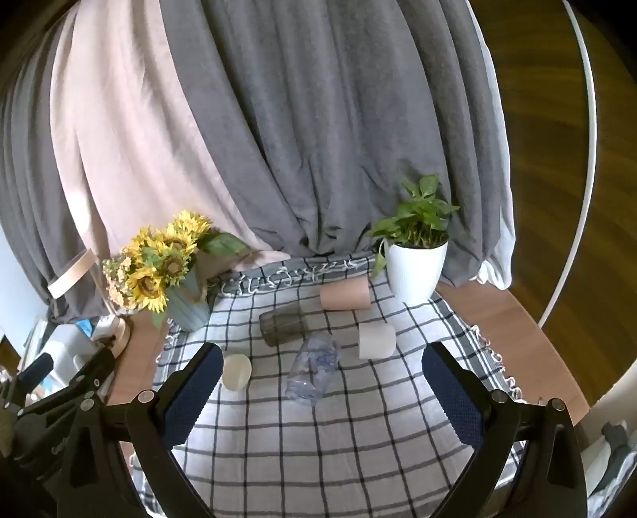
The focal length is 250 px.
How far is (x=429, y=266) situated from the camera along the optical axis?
460mm

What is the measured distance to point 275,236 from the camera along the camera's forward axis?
69.2 cm

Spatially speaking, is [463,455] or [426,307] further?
[426,307]

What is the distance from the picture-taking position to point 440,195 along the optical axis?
0.49m

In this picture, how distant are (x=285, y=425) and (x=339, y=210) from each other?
45.0cm

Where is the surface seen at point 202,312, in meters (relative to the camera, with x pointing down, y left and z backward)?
(0.098, 0.298, -0.554)

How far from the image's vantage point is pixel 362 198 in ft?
1.85

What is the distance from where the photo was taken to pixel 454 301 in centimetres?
52.3

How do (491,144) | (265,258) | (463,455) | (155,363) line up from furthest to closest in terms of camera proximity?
(265,258) > (155,363) > (491,144) > (463,455)

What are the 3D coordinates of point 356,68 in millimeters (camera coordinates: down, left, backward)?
(-440, -75, -386)

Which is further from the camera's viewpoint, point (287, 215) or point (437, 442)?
point (287, 215)

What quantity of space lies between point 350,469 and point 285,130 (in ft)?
2.04

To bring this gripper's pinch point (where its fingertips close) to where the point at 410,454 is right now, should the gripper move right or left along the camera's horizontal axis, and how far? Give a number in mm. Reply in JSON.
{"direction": "right", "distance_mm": 131}

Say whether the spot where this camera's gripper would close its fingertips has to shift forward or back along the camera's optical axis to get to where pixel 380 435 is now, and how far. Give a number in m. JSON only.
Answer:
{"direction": "forward", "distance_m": 0.182}

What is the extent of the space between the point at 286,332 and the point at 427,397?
0.32 m

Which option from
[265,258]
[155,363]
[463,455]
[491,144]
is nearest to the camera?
[463,455]

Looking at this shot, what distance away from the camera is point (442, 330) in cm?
45.6

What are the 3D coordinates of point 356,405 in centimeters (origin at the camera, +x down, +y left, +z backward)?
(21.8, -5.8, -36.3)

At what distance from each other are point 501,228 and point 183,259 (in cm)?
71.4

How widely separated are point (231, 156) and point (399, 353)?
1.752 ft

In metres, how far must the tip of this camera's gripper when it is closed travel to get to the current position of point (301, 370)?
0.26

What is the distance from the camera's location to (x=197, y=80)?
1.181ft

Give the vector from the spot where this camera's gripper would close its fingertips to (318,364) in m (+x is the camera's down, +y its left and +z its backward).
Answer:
(0.107, 0.007, -0.242)

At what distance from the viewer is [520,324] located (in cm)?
41.9

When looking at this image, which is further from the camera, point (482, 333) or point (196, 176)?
point (196, 176)

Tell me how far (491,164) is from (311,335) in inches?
19.86

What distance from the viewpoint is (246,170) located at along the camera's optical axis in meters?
0.48
